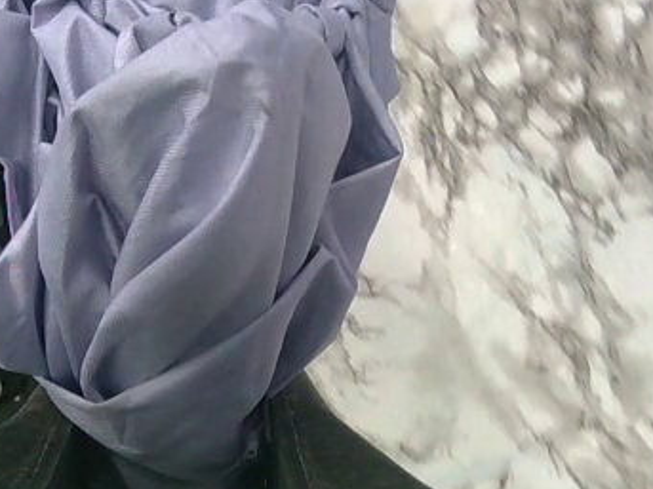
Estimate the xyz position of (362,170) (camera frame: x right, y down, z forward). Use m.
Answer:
(0.005, -0.012, 0.120)

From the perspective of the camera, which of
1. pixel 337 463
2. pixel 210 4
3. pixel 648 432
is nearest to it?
pixel 337 463

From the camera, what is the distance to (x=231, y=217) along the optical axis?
0.307 feet

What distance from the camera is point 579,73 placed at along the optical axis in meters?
0.490

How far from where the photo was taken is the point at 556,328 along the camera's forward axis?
0.429 metres

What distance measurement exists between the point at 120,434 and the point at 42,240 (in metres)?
0.029

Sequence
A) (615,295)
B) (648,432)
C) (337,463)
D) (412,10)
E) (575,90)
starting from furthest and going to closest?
(412,10) → (575,90) → (615,295) → (648,432) → (337,463)

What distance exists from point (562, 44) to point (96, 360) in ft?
1.525

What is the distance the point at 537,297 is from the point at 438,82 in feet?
0.554

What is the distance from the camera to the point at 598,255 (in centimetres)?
43.8

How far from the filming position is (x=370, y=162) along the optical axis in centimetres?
12.1

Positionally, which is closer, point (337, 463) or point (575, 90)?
point (337, 463)

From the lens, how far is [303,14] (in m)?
0.111

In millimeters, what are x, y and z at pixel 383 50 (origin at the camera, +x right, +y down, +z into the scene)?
(9, -32, 128)

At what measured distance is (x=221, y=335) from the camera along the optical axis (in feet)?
0.335

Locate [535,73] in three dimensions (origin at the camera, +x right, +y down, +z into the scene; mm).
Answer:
(131, -109, 501)

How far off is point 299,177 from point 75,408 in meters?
0.045

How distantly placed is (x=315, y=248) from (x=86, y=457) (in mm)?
48

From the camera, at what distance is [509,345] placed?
43.4 centimetres

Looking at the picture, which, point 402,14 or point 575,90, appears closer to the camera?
point 575,90

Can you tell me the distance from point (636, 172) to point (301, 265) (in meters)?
0.386

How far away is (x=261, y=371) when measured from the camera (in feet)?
0.356

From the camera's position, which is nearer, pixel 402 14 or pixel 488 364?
pixel 488 364
